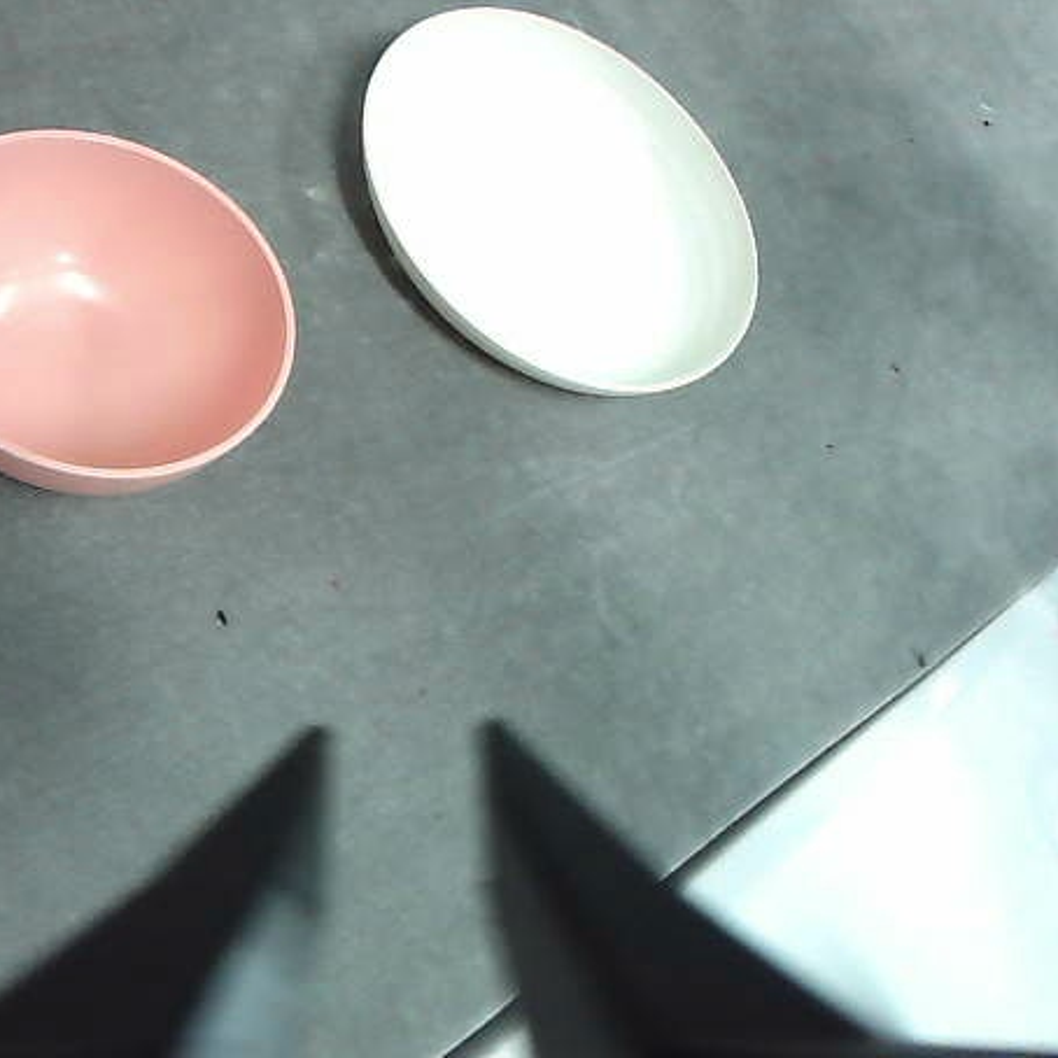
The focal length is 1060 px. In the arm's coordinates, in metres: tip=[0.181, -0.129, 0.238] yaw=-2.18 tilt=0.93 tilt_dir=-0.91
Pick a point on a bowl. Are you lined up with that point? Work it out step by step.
Bowl: pixel (89, 311)
Where the gripper would land if lowered vertically: (135, 959)
Gap right in the picture ≈ -0.044 m
Gap up in the picture ≈ 0.205 m
Picture right, in the arm's axes = (cos(yaw), sin(yaw)) = (cos(-2.18), sin(-2.18)) = (-0.572, -0.820)
Picture up, in the arm's axes = (-sin(yaw), cos(yaw)) = (0.820, -0.572)
Move = gap right × picture right + gap up × picture up = -0.044 × (-0.572, -0.820) + 0.205 × (0.820, -0.572) = (0.193, -0.081) m
New position = tip + move = (0.181, -0.129) + (0.193, -0.081) = (0.374, -0.210) m
Length of the move = √(0.193² + (-0.081)²) = 0.209 m
Lined up (within 0.02 m)? 0.209 ≥ 0.02, so no
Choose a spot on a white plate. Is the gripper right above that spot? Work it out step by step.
White plate: pixel (560, 206)
Where the gripper would land if lowered vertically: (135, 959)
Gap right in the picture ≈ 0.154 m
Gap up in the picture ≈ 0.330 m
Picture right, in the arm's axes = (cos(yaw), sin(yaw)) = (cos(-2.18), sin(-2.18)) = (-0.572, -0.820)
Picture up, in the arm's axes = (-sin(yaw), cos(yaw)) = (0.820, -0.572)
Move = gap right × picture right + gap up × picture up = 0.154 × (-0.572, -0.820) + 0.330 × (0.820, -0.572) = (0.183, -0.315) m
New position = tip + move = (0.181, -0.129) + (0.183, -0.315) = (0.364, -0.444) m
Length of the move = √(0.183² + (-0.315)²) = 0.364 m
Lined up (within 0.02 m)? 0.364 ≥ 0.02, so no
